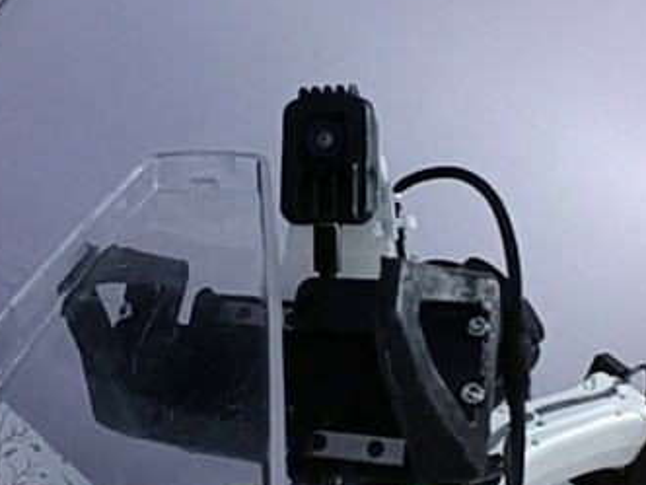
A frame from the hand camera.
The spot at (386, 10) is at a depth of 71 cm.
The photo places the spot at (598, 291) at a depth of 70 cm.
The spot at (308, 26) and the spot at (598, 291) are 44 cm apart.
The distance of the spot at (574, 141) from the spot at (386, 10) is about 26 cm.
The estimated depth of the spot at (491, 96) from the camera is 70 cm.
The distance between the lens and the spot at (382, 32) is 71 cm.
